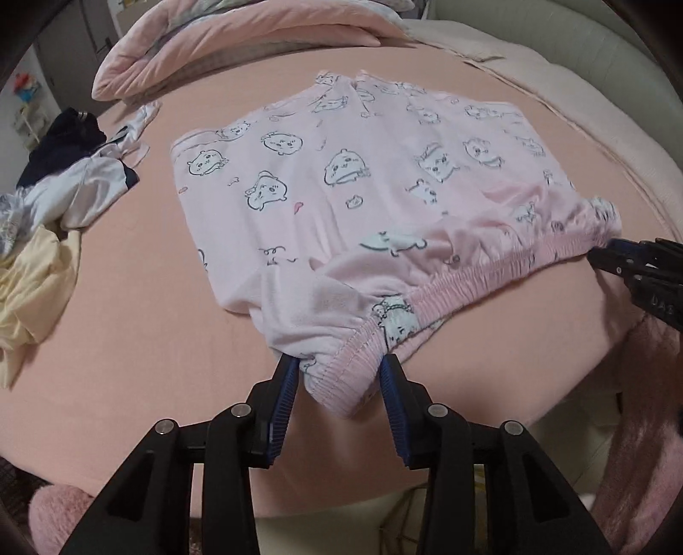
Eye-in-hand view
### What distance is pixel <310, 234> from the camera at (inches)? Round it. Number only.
6

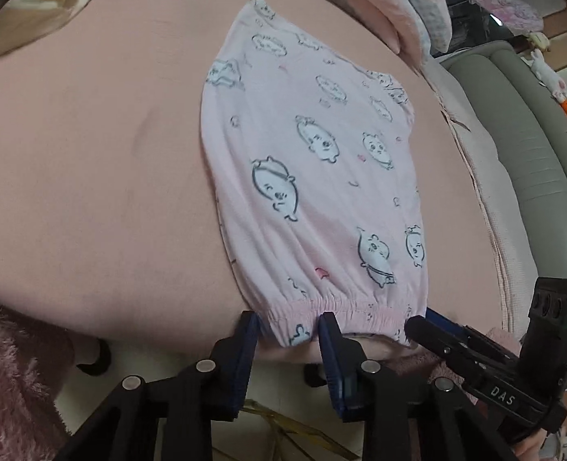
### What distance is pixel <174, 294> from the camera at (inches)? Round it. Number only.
4

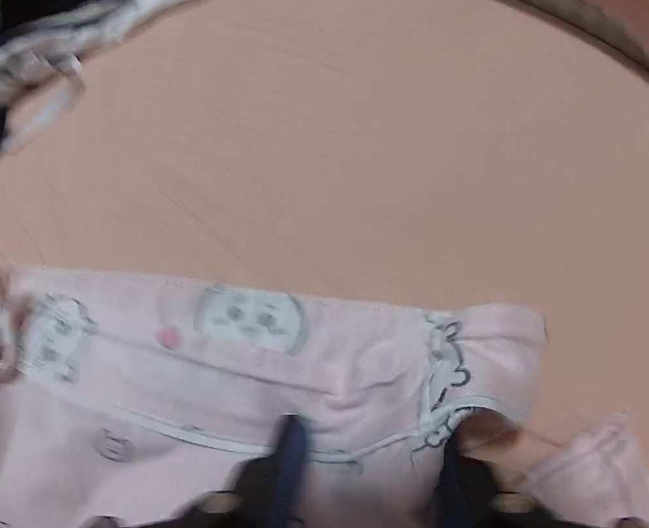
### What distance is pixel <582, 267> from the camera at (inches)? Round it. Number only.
6

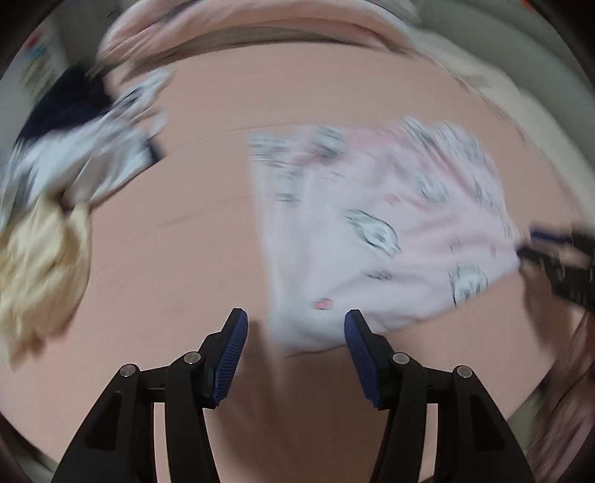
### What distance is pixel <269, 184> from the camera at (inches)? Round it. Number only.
7

